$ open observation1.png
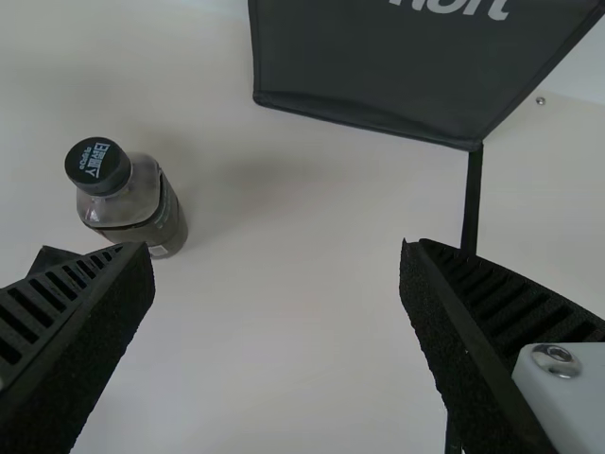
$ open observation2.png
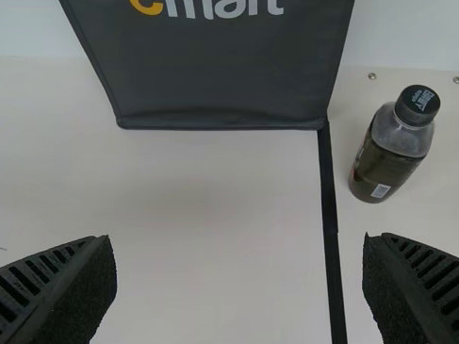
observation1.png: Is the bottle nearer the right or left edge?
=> Left
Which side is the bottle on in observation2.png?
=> Right
